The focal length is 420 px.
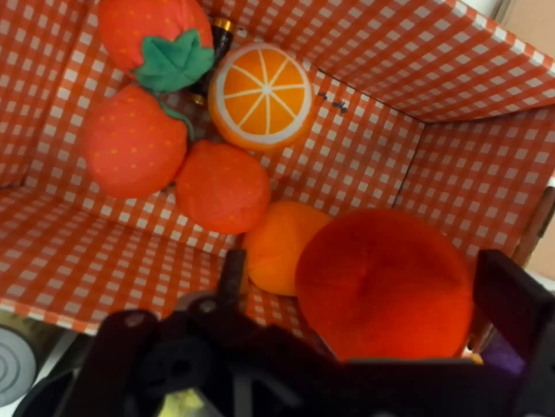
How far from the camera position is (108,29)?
0.191 m

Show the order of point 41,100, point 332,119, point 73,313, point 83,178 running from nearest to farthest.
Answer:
point 73,313 < point 41,100 < point 83,178 < point 332,119

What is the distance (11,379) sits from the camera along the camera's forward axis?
19.2 centimetres

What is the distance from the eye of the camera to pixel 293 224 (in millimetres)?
230

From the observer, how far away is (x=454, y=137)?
250 mm

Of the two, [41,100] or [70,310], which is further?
[41,100]

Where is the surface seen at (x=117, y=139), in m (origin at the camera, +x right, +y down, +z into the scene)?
(-0.072, -0.031, 0.191)

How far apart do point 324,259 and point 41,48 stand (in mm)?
165

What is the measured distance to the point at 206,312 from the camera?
0.367 ft

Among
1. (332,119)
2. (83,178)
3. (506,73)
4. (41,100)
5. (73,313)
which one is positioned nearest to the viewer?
(73,313)

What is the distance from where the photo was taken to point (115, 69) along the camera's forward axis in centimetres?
23.0

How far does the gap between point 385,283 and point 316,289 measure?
0.032 meters

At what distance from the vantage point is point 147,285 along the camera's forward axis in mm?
198

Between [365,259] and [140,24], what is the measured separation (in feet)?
0.459

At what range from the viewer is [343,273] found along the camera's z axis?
0.175 meters

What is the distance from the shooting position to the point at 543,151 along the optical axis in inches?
7.87

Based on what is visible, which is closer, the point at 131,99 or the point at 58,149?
the point at 131,99

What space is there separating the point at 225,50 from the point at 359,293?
148 mm

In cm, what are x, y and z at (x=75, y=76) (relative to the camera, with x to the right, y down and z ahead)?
(-10.7, -7.0, 22.6)

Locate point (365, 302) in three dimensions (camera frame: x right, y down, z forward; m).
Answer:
(0.035, 0.037, 0.169)

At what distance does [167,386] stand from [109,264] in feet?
0.330

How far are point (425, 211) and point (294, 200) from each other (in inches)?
3.07

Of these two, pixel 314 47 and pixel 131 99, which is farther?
pixel 314 47
